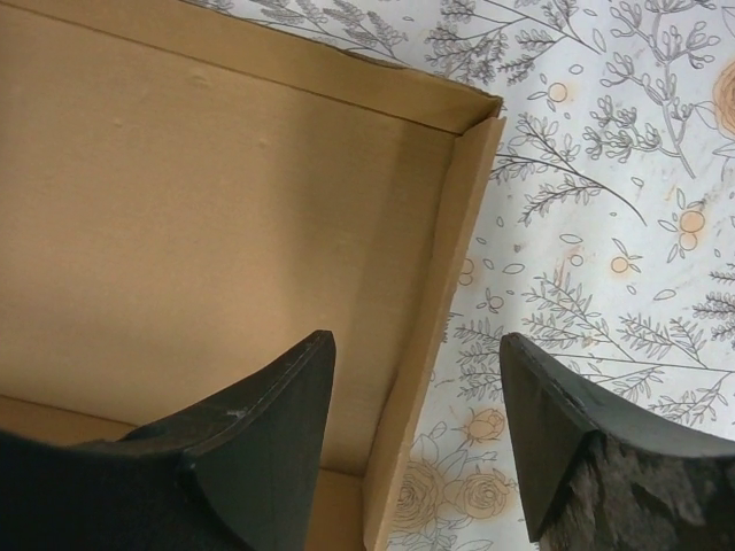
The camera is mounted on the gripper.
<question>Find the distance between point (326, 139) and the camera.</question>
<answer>0.237 metres</answer>
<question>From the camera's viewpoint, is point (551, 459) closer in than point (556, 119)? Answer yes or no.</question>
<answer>yes</answer>
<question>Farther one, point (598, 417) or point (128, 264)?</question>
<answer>point (128, 264)</answer>
